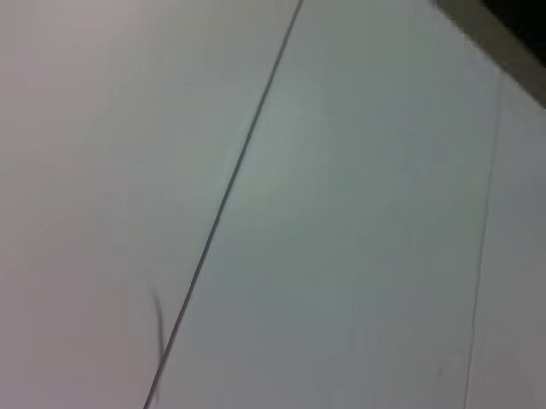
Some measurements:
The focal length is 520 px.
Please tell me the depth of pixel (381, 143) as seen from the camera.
Around 0.641 m.
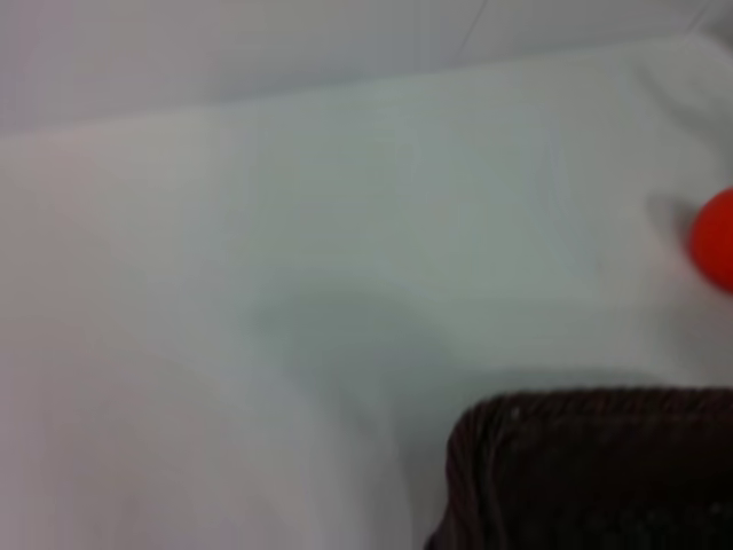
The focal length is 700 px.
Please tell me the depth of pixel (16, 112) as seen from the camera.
Around 0.433 m.
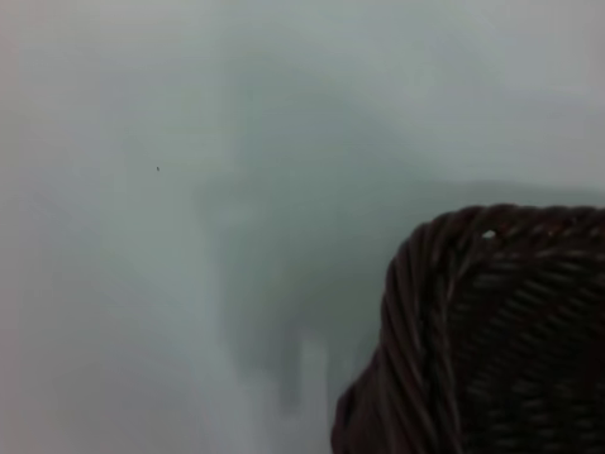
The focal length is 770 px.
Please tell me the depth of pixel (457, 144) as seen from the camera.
Around 0.372 m.
